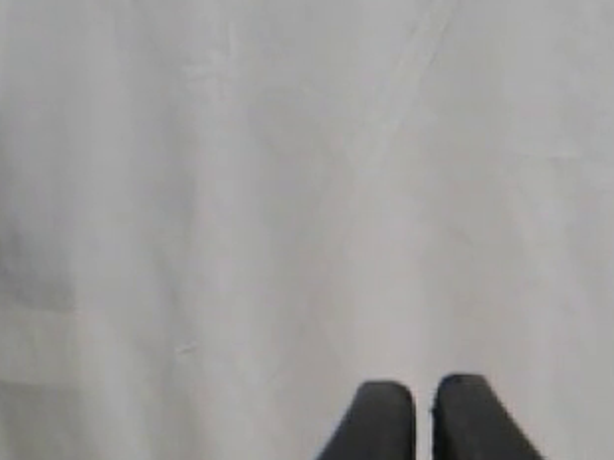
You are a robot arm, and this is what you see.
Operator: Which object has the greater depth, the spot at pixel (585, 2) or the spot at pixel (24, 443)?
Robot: the spot at pixel (24, 443)
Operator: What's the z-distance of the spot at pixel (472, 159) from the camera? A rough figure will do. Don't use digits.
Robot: seven hundred fifty-four millimetres
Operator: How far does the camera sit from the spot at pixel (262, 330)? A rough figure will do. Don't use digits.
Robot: eight hundred fifty-four millimetres
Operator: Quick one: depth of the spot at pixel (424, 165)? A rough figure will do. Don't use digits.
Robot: seven hundred seventy-one millimetres
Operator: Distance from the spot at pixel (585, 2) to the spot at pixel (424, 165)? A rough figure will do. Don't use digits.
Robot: one hundred seventy-four millimetres
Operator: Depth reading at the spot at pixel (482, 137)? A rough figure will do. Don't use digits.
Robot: seven hundred forty-nine millimetres
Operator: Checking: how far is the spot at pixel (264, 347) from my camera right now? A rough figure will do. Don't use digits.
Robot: eight hundred fifty-five millimetres
